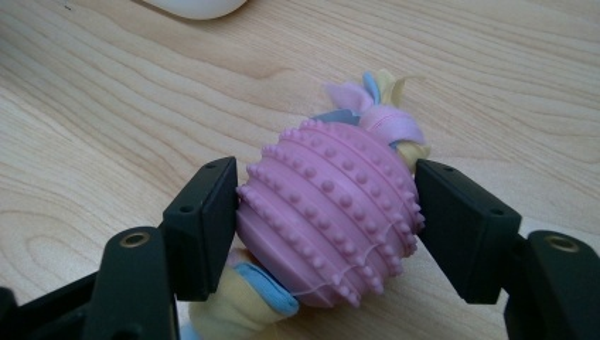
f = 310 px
A straight line from the surface at (222, 152) to the surface at (261, 211) would be 7.1 cm long.
The vector from the surface at (337, 174) to the surface at (285, 53) has a length of 10.5 cm.
The surface at (191, 155) appears at a camera distance of 14.2 cm.
The nearer to the camera, of the surface at (587, 228) and the surface at (181, 33), is the surface at (587, 228).
Compared with the surface at (261, 211), the surface at (222, 152) is farther from the lens by 6.3 cm.
